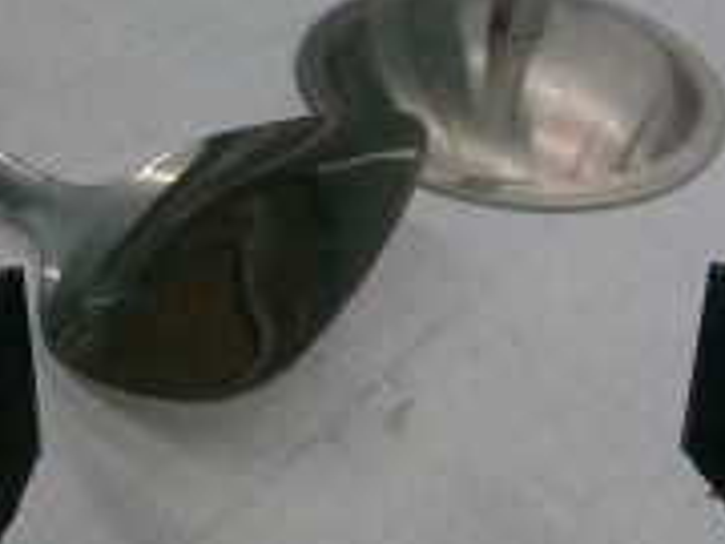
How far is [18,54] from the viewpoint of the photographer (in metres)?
0.304

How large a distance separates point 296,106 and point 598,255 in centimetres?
10.9

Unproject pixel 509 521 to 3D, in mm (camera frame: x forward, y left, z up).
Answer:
(188, -30, -53)

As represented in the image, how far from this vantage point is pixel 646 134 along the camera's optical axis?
0.284 meters

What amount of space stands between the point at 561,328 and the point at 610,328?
0.013 meters

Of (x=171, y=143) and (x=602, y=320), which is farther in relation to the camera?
(x=171, y=143)

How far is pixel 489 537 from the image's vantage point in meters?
0.184

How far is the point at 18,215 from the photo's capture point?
23.9 cm

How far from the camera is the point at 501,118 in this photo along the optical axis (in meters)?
0.283

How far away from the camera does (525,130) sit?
28.0 cm

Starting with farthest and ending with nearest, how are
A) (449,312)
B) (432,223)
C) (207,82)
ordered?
(207,82) → (432,223) → (449,312)

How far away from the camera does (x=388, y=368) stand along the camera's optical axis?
0.706 feet

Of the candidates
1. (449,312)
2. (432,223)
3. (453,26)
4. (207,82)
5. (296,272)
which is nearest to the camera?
(296,272)

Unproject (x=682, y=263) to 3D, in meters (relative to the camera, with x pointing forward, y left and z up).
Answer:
(0.252, -0.087, 0.002)

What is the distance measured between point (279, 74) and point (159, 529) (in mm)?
180

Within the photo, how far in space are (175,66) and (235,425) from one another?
15.7 cm

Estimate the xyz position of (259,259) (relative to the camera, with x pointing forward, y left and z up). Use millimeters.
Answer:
(174, 21, 2)

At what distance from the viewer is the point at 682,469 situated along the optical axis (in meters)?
0.202

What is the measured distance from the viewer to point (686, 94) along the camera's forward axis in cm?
30.3

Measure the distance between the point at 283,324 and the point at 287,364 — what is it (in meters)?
0.011

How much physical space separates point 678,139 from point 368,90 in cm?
9.8

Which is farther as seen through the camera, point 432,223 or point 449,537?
point 432,223
